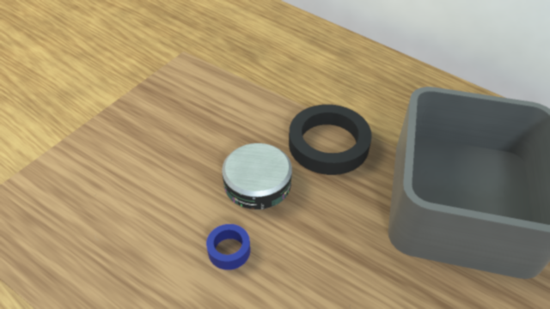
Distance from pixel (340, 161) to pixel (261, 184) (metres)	0.108
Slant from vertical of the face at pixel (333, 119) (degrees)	0
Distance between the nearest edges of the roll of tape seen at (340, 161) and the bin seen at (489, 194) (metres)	0.036
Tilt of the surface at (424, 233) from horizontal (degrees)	90
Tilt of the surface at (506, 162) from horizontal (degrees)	0
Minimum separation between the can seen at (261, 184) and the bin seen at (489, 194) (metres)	0.124
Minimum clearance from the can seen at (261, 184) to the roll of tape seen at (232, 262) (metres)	0.034
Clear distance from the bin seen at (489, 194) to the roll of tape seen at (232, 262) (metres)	0.160
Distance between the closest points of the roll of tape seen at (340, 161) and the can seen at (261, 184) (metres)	0.021
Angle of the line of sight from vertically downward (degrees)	42
